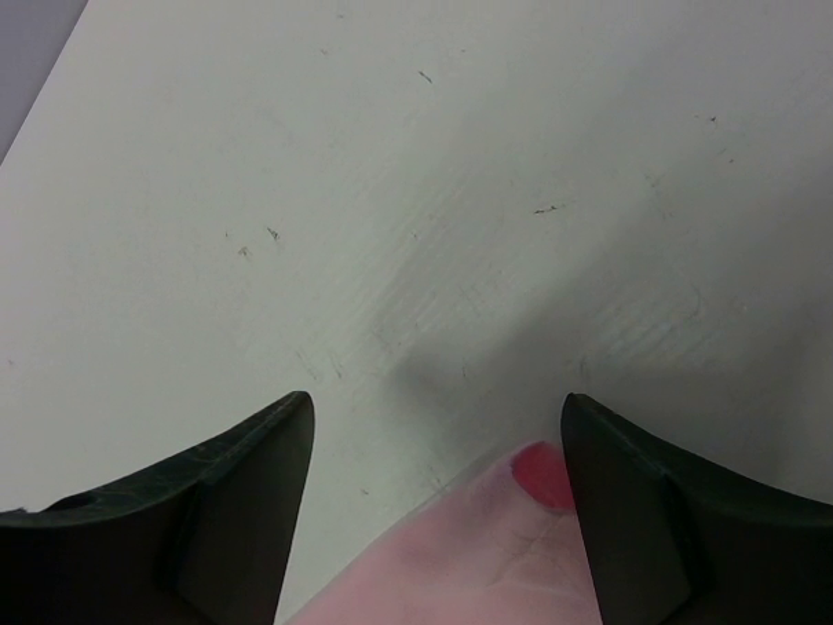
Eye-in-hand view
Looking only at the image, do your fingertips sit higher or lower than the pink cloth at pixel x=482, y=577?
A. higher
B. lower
A
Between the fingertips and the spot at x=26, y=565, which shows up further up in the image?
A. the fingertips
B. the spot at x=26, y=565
A
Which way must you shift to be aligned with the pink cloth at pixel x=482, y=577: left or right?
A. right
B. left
A
